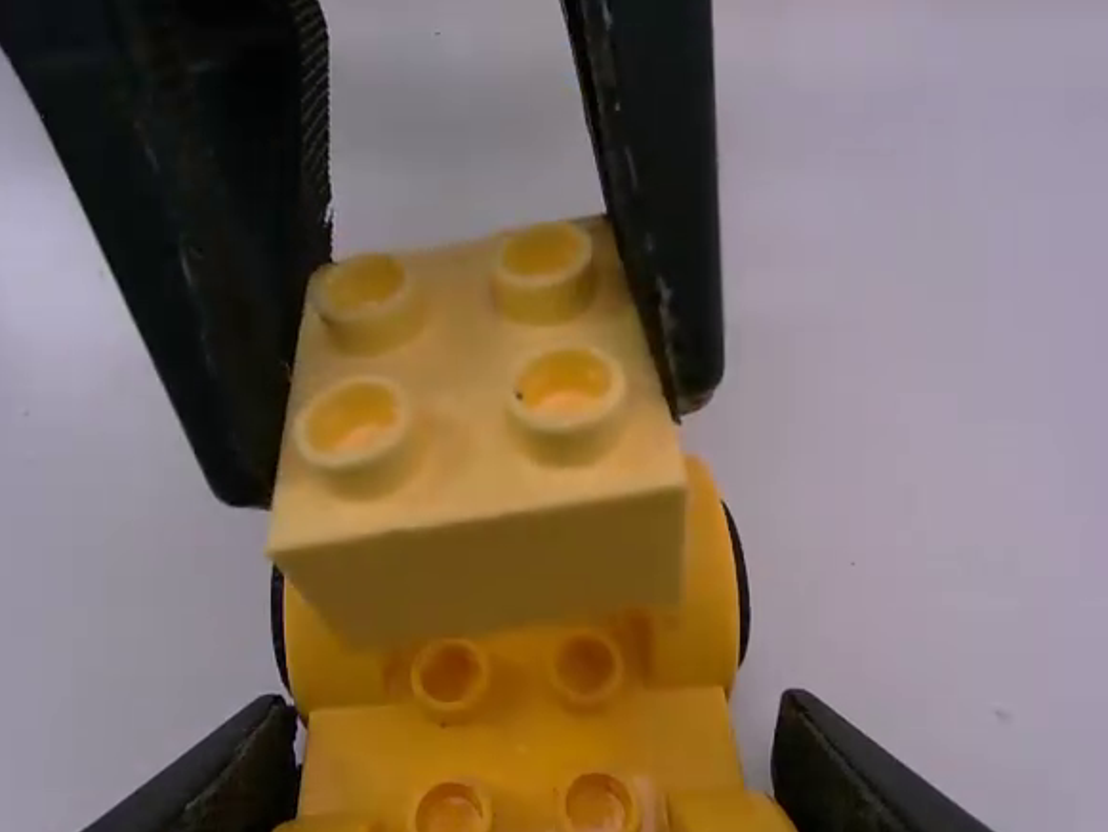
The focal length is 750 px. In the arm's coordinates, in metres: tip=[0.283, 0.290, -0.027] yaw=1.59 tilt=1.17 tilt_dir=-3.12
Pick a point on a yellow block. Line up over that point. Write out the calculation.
Yellow block: pixel (481, 478)
Spot straight below the gripper: (538, 737)
Gap right in the image: about -0.004 m
Gap up in the image: about 0.000 m
Image right, in the arm's axes = (cos(yaw), sin(yaw)) = (cos(1.59), sin(1.59)) = (-0.019, 1.000)
Image up, in the arm's axes = (-sin(yaw), cos(yaw)) = (-1.000, -0.019)
Move = gap right * image right + gap up * image up = -0.004 * (-0.019, 1.000) + 0.000 * (-1.000, -0.019) = (0.000, -0.004) m
Target = tip + move = (0.283, 0.290) + (0.000, -0.004) = (0.283, 0.286) m
Distance to move = sqrt(0.000^2 + (-0.004)^2) = 0.004 m
Lined up before the move (within 0.02 m)? 0.004 < 0.02, so yes
